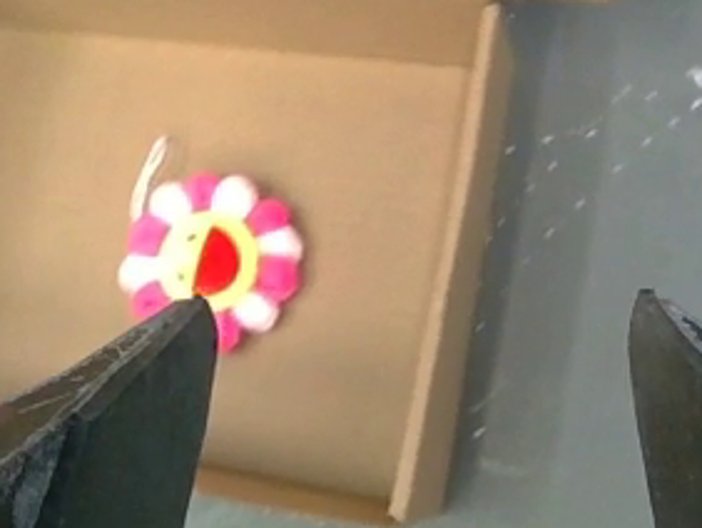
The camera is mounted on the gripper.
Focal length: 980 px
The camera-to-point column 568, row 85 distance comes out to 39 centimeters.
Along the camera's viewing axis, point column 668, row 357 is 13 centimeters out.
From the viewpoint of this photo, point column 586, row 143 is 38 centimeters away.
